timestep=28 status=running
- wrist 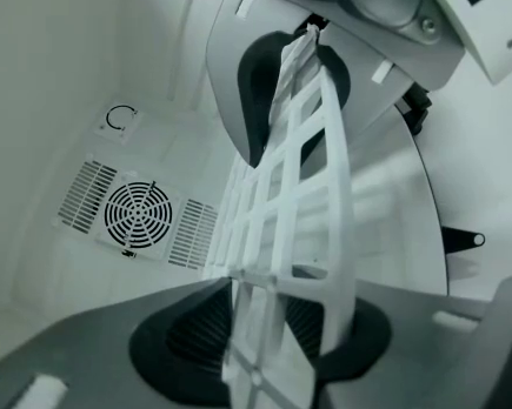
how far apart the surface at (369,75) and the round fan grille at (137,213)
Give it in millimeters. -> Somewhere around 240 millimeters.
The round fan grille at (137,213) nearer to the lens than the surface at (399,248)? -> No.
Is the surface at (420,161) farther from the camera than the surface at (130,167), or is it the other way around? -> The surface at (130,167) sits farther back.
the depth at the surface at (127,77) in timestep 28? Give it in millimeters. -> Its depth is about 180 millimeters.
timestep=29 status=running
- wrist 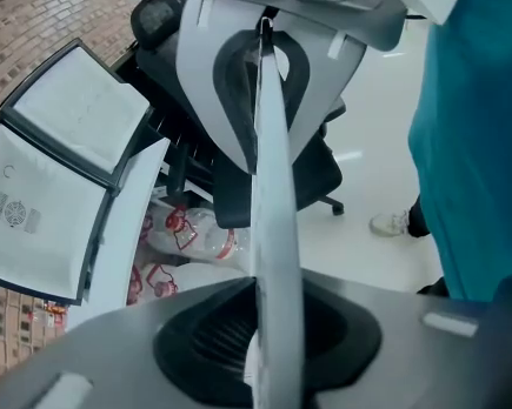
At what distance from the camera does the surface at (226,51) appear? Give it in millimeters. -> 66 millimeters, roughly.
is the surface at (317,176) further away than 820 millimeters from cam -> No.
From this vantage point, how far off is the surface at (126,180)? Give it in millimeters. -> Depth: 544 millimeters.
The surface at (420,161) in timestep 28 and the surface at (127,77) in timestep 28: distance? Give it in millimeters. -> Roughly 400 millimeters in a straight line.
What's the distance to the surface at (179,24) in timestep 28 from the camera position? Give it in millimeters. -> Roughly 126 millimeters from the viewpoint.
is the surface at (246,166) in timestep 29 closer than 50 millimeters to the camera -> No.
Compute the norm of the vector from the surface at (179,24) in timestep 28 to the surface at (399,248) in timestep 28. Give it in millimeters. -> It comes to 344 millimeters.
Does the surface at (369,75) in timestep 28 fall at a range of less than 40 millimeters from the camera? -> No.
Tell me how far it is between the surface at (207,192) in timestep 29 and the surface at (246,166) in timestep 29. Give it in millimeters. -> Around 780 millimeters, point to point.
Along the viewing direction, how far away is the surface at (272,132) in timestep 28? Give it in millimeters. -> Somewhere near 119 millimeters.
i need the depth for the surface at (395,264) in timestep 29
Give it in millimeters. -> The camera is 700 millimeters from the surface at (395,264) in timestep 29.
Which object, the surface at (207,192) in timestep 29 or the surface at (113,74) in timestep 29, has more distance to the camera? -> It's the surface at (207,192) in timestep 29.
